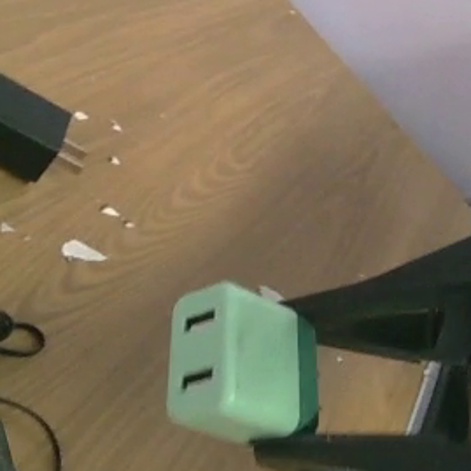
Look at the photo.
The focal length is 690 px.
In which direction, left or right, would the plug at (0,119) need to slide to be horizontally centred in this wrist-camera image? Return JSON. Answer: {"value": "right"}
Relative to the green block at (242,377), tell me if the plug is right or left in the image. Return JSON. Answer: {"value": "left"}
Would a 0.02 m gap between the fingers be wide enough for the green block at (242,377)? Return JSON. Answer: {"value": false}
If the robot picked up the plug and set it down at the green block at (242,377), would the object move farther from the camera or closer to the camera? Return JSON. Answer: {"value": "closer"}
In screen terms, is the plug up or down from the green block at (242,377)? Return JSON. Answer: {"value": "up"}
